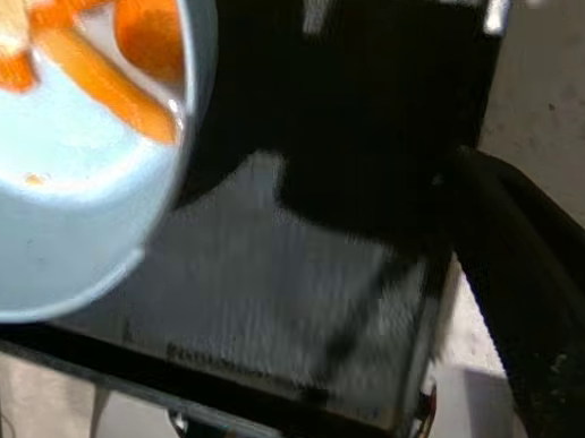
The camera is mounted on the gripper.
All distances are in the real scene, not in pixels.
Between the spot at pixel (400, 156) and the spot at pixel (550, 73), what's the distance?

Estimated: 0.036 meters.

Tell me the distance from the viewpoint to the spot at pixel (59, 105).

The camera is 0.187 meters from the spot at pixel (59, 105).

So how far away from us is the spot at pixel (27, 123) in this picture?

The camera is 0.191 meters from the spot at pixel (27, 123).

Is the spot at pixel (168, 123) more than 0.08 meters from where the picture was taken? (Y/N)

Y.

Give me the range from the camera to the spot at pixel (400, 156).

Roughly 0.182 meters from the viewpoint.

